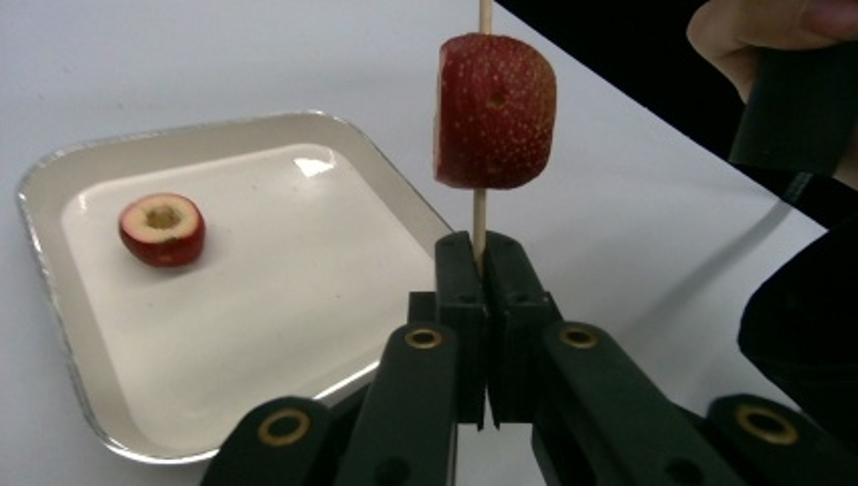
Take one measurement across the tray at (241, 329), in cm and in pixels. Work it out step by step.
Real size ≈ 15.0 cm
Opposite edges: (61, 327), (434, 212)
Apparent size = √((434 - 61)² + (327 - 212)²) = 390 px
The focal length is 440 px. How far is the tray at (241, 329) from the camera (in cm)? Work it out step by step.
Depth = focal length × real size / apparent size = 440 × 15.0 / 390 = 16.9 cm
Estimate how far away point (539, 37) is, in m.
0.51
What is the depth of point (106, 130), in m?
0.22
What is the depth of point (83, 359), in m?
0.14
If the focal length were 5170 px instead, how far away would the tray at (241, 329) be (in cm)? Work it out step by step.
Depth = focal length × real size / apparent size = 5170 × 15.0 / 390 = 198.8 cm
